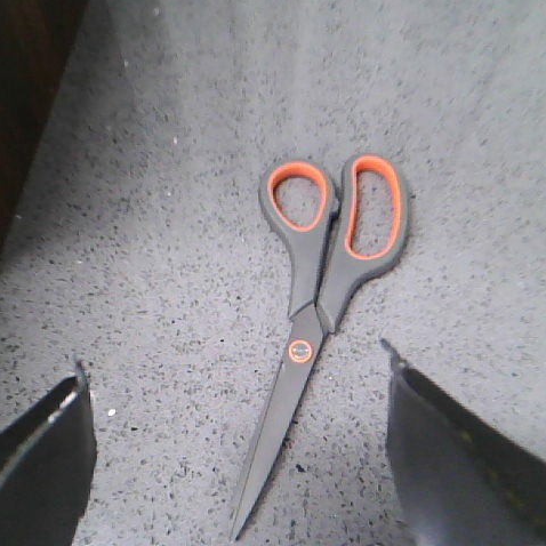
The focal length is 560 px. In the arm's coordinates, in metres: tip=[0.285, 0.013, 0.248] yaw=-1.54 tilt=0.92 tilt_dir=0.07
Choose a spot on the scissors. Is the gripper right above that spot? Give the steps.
Scissors: pixel (319, 303)
Where the gripper would land: (264, 507)
Error right in the image: about 0.030 m
Error up in the image: about 0.085 m
Image right, in the arm's axes = (cos(yaw), sin(yaw)) = (cos(-1.54), sin(-1.54)) = (0.031, -1.000)
Image up, in the arm's axes = (-sin(yaw), cos(yaw)) = (1.000, 0.031)
Move = error right * image right + error up * image up = 0.030 * (0.031, -1.000) + 0.085 * (1.000, 0.031) = (0.086, -0.027) m
Goal = tip + move = (0.285, 0.013) + (0.086, -0.027) = (0.371, -0.014) m
Length of the move = sqrt(0.086^2 + (-0.027)^2) = 0.090 m
Lined up (within 0.02 m)? 0.090 >= 0.02, so no
